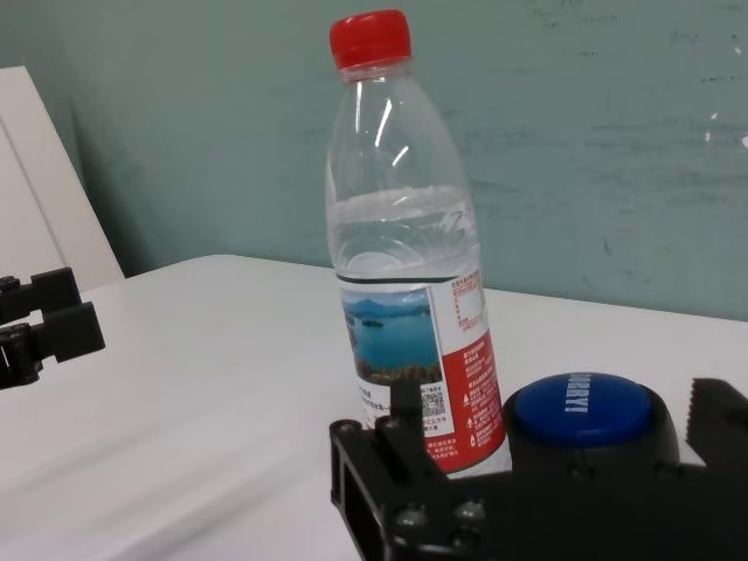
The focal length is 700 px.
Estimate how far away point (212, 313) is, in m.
0.724
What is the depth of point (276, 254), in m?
0.904
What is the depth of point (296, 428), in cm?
44.8
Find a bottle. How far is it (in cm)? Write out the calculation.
Pixel: (401, 215)
Edge pixels: (331, 255), (477, 235)
Apparent size = √((477 − 331)² + (255 − 235)²) = 147 px
True size ≈ 6.1 cm
Depth = focal length × true size ÷ apparent size = 700 × 6.1 ÷ 147 = 29.0 cm
